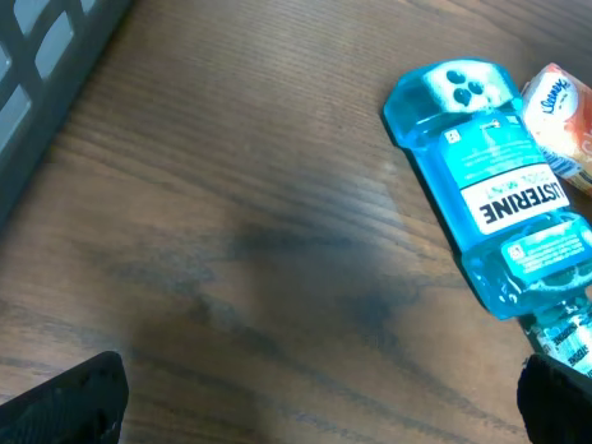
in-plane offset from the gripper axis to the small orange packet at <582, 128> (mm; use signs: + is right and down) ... 152, -21
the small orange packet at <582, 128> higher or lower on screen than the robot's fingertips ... higher
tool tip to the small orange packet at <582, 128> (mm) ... 229
